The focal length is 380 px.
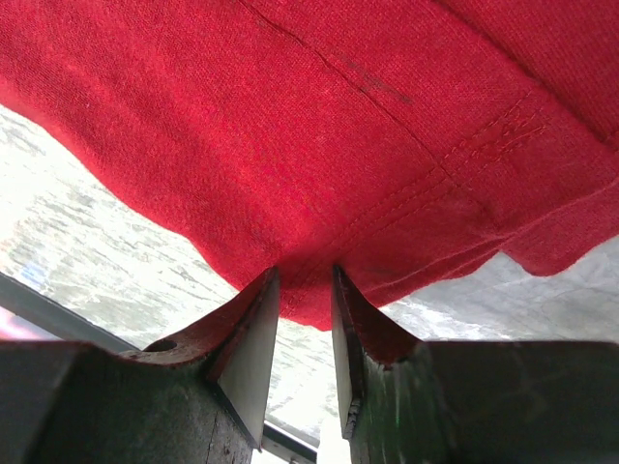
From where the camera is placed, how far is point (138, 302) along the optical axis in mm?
266

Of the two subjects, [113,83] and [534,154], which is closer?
[534,154]

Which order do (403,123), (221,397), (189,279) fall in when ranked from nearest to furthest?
(221,397), (403,123), (189,279)

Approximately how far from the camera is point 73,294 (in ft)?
1.018

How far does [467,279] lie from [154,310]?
218mm

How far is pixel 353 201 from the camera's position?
4.43 inches

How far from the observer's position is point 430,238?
0.358 feet

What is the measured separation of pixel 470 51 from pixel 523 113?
0.017 metres

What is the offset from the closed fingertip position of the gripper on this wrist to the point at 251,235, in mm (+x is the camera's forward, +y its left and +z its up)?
(-6, 19, 17)

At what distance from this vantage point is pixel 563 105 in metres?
0.075

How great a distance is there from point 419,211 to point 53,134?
0.132 m

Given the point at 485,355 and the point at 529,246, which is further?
the point at 529,246

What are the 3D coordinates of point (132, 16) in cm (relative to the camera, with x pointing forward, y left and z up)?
(9.5, 4.7, 5.4)

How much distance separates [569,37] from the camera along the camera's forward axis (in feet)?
0.222

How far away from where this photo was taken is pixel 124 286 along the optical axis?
0.833 ft

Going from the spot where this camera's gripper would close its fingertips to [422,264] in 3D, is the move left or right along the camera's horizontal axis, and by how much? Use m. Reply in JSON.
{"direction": "right", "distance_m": 0.038}

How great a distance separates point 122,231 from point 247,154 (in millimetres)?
117

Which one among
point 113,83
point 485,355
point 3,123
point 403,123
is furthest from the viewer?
point 3,123

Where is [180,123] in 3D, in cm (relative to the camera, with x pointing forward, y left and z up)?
(11.8, 4.3, 3.3)

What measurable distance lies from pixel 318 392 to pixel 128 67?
0.767 feet

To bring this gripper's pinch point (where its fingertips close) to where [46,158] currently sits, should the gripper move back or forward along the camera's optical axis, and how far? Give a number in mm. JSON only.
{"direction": "forward", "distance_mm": 23}

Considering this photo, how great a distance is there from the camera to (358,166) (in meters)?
0.104

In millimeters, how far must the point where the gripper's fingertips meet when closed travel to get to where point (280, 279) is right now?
10

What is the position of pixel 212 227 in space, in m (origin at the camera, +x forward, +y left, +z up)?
(0.144, 0.040, 0.001)

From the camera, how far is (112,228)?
198 millimetres

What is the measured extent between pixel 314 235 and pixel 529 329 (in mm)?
86

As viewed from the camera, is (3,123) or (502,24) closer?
(502,24)
